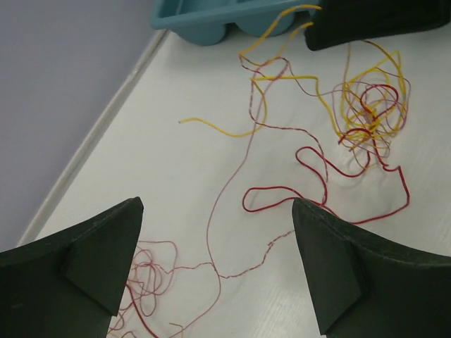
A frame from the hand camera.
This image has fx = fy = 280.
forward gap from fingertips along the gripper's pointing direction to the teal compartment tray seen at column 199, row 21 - 38.6 cm
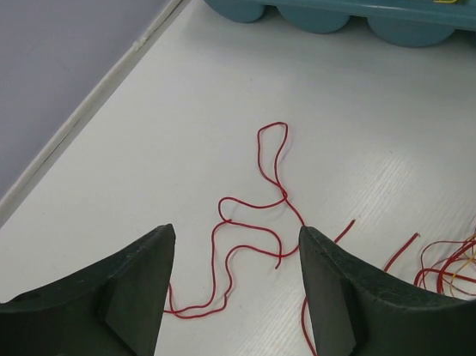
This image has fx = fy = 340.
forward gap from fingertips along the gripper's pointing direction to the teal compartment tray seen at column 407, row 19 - 28.2 cm
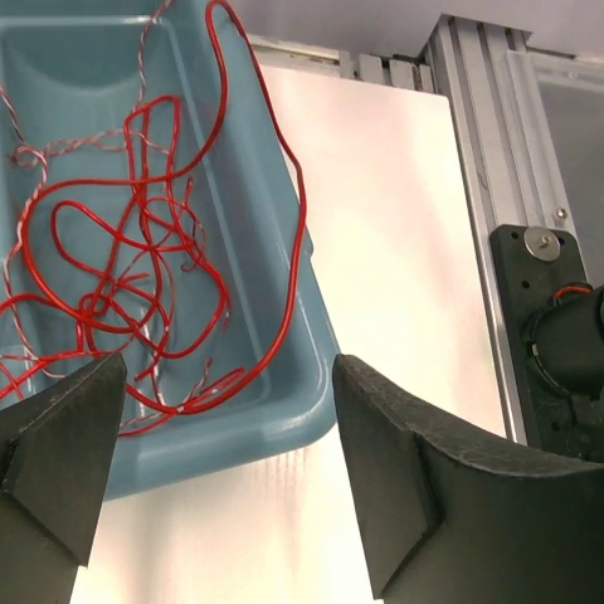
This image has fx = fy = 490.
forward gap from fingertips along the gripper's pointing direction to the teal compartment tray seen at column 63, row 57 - 23.8 cm
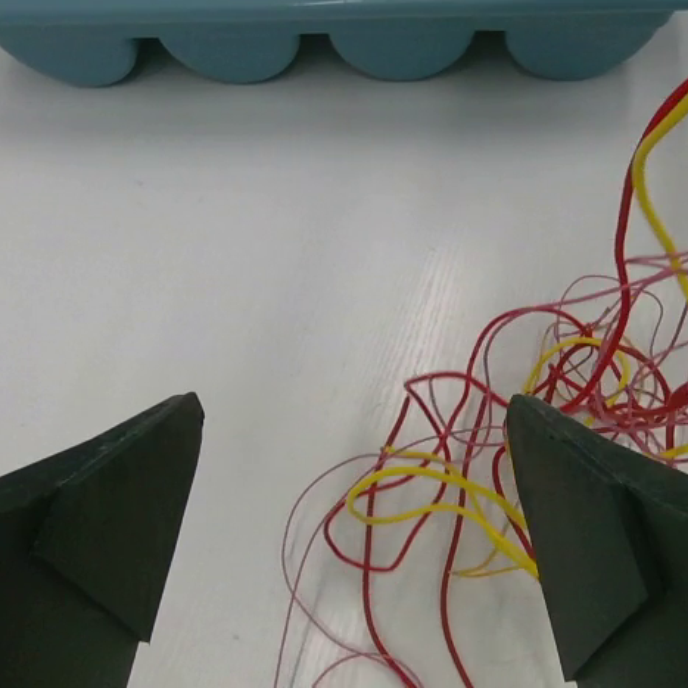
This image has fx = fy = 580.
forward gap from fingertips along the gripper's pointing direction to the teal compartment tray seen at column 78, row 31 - 32.1 cm
